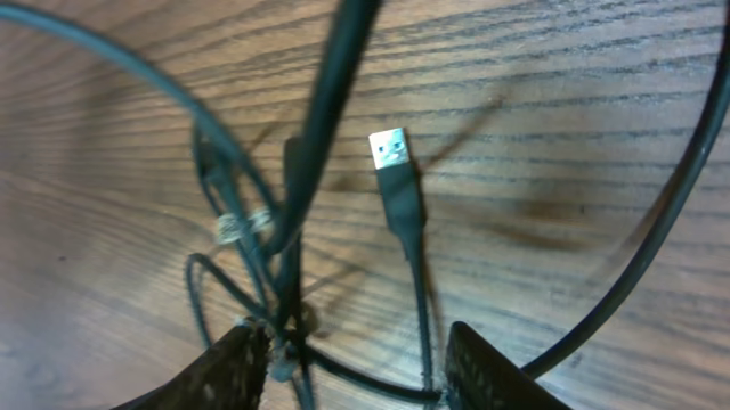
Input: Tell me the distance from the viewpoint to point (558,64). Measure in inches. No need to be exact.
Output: 5 inches
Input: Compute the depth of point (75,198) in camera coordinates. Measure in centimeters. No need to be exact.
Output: 24 centimeters
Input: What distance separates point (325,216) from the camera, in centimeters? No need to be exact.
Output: 16 centimeters
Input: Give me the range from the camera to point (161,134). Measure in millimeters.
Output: 197 millimeters
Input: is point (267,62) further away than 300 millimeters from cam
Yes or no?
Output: no
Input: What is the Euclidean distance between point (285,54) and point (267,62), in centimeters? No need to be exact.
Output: 1 centimeter
